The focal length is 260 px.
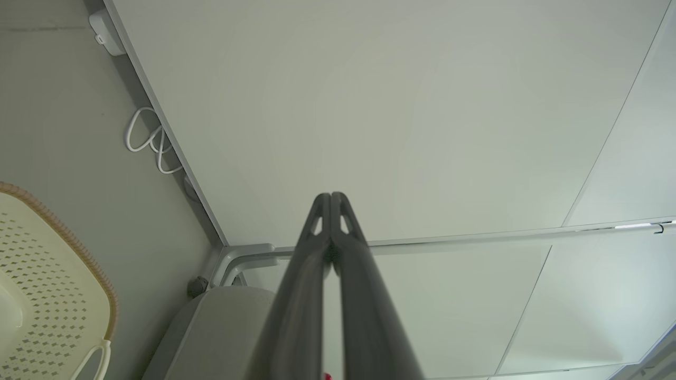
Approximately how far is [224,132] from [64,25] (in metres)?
0.373

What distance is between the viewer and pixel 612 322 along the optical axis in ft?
3.686

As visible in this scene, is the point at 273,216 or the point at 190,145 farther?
the point at 273,216

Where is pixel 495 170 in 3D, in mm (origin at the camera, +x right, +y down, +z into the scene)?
(451, -31, 735)

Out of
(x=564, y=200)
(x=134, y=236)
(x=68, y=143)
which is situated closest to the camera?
(x=68, y=143)

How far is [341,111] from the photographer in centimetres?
64.8

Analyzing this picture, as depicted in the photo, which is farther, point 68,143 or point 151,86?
point 151,86

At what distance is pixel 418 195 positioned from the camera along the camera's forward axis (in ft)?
2.579

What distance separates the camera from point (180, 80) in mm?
606

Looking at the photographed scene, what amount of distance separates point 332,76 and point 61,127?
555 mm

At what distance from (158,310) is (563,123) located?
45.64 inches

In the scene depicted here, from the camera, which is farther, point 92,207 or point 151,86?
point 151,86

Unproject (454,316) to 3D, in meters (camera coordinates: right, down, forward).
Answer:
(0.511, 0.601, 1.122)

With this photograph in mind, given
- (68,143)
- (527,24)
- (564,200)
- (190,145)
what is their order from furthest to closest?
(564,200), (190,145), (527,24), (68,143)

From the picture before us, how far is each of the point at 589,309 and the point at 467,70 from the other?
122.9 centimetres

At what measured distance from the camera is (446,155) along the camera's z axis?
714 mm

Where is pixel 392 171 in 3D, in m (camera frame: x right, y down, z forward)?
(0.156, -0.026, 0.741)

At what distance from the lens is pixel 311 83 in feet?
2.008

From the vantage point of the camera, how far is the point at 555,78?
599 millimetres

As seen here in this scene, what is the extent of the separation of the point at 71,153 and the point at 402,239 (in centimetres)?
88.4

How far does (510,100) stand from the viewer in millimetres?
629

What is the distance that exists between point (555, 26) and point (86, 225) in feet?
3.512

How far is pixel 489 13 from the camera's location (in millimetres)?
534
